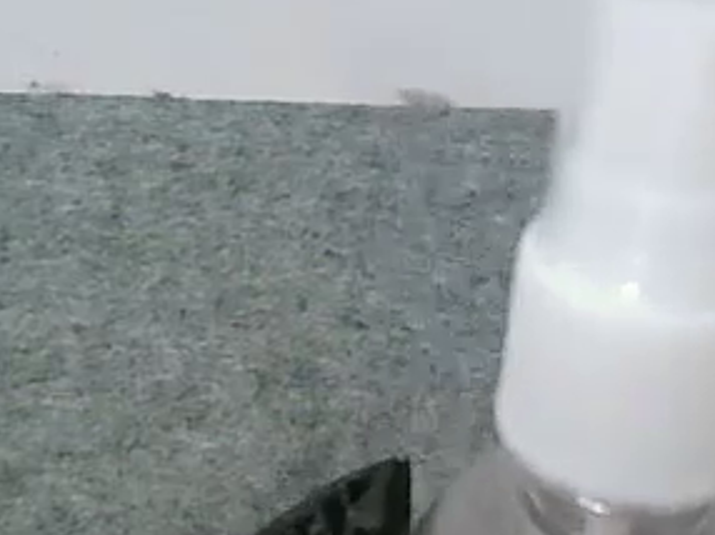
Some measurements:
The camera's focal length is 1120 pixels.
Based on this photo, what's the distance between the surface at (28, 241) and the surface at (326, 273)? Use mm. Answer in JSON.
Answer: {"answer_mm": 92}
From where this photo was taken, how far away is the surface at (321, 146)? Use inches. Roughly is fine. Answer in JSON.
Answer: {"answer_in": 14}
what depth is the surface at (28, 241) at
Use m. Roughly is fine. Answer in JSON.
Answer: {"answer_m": 0.36}
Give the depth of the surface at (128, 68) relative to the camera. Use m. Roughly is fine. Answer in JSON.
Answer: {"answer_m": 0.39}
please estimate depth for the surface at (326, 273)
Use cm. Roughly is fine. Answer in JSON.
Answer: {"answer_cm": 33}
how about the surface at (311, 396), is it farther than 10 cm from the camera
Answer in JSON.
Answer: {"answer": true}
